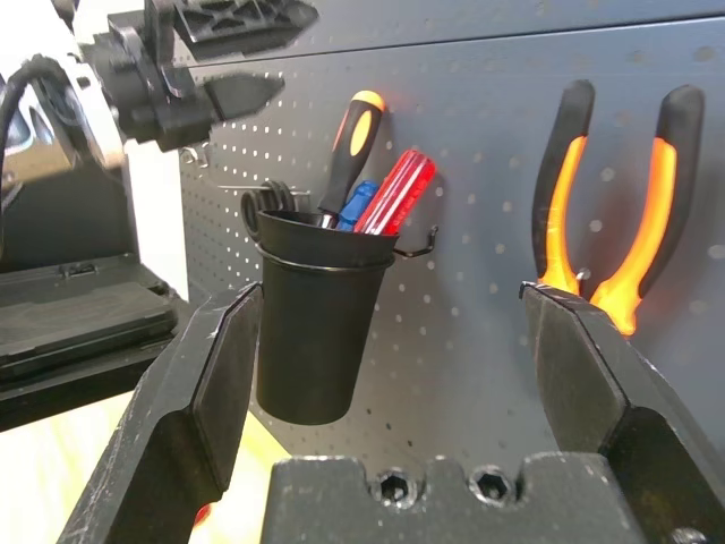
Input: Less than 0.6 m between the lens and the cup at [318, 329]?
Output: Yes.
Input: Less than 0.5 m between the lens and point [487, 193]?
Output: Yes.
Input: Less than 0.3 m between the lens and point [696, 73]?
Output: Yes.
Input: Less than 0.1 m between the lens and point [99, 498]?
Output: Yes.
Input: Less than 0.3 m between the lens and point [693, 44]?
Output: Yes.
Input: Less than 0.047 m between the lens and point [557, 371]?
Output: No.
